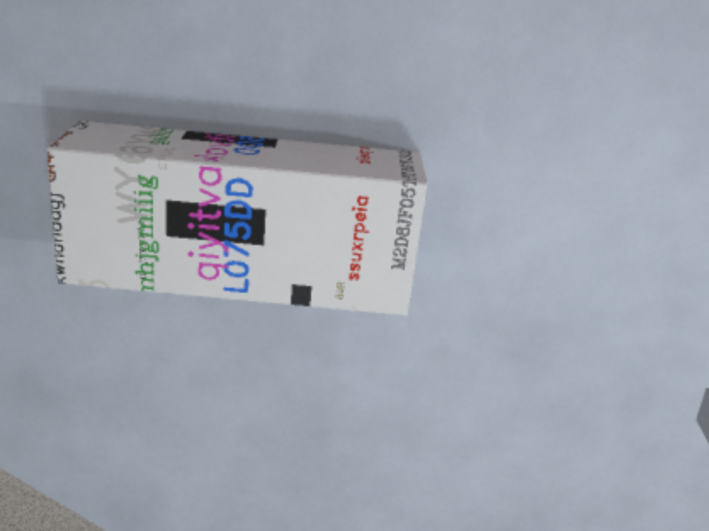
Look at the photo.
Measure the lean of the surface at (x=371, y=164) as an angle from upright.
0 degrees
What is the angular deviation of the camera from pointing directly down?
27 degrees
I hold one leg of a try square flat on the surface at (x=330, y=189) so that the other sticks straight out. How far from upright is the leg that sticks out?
0 degrees
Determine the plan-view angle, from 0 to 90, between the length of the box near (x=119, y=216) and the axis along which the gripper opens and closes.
5 degrees
